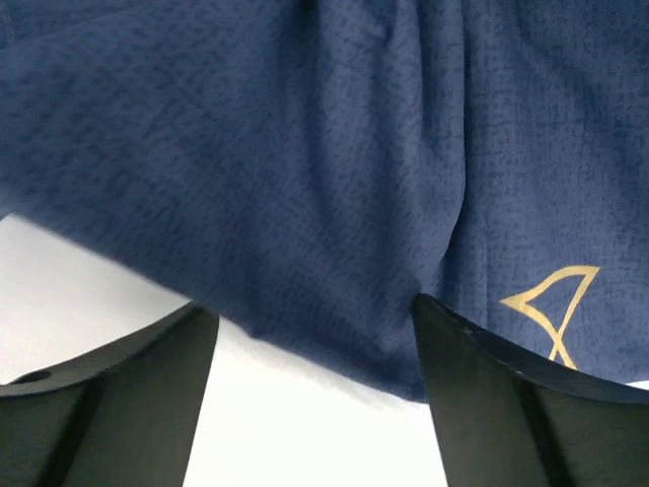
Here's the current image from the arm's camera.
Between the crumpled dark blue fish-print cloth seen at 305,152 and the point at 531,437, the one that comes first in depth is the point at 531,437.
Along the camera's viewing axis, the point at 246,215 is thirteen centimetres out.
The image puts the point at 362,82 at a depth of twelve centimetres.
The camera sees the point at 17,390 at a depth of six centimetres.
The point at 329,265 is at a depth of fourteen centimetres.
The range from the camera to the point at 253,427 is sixteen centimetres.
